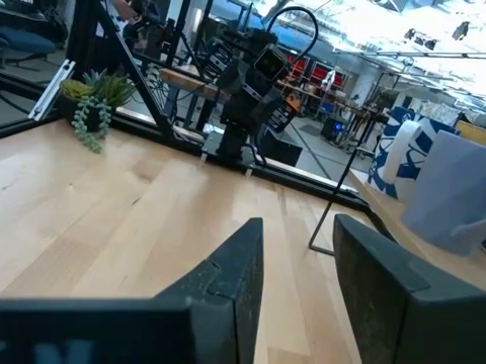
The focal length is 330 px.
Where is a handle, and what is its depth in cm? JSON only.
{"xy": [410, 126], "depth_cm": 38.1}
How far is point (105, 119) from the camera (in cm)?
65.2
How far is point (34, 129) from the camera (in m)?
0.574
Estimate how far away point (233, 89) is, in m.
0.534
